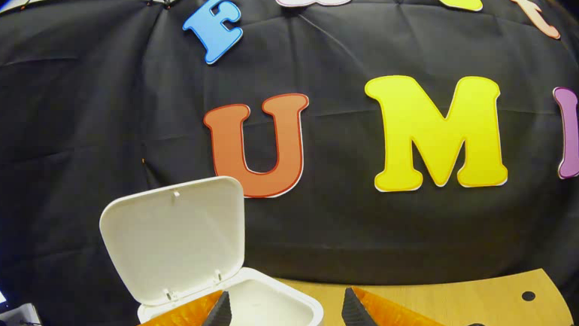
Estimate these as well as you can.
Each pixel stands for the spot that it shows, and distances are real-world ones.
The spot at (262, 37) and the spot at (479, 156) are 27.8 inches apart.
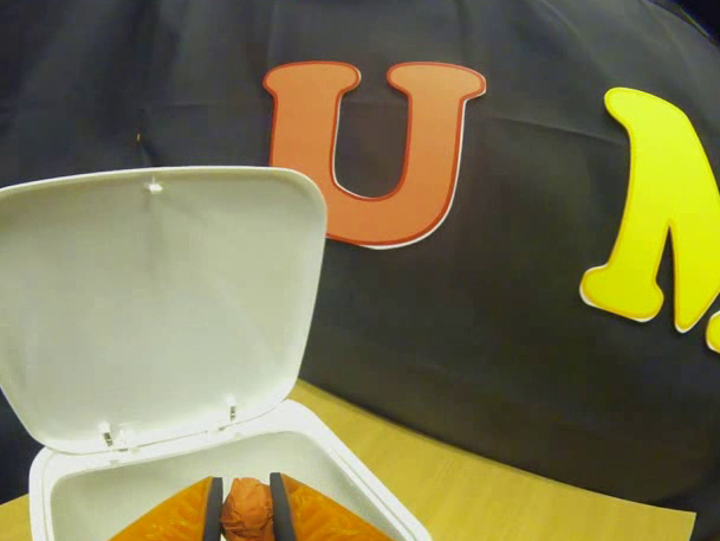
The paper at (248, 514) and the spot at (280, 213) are 6.8 inches apart.
